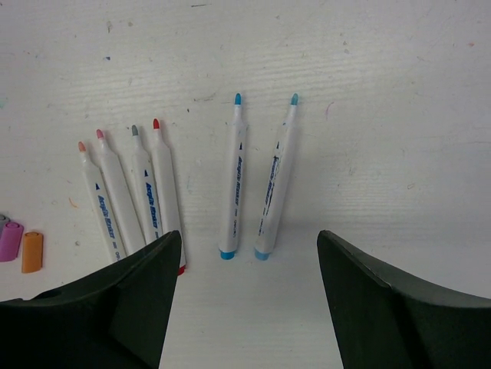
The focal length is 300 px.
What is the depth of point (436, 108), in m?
0.187
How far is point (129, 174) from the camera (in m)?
0.218
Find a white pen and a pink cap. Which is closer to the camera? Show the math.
White pen: at (284, 153), depth ≈ 19.4 cm
Pink cap: at (12, 231), depth ≈ 23.1 cm
Depths: 19.4 < 23.1
Closer: white pen
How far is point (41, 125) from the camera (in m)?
0.220
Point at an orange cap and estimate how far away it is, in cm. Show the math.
Pixel: (33, 238)
Edge pixels: (31, 271), (33, 232)
Span in pixels = √((33 − 31)² + (271 − 232)²) = 39 px
True span ≈ 3.1 cm
Distance = focal length × true span / span in pixels = 300 × 3.1 / 39 = 23.8 cm
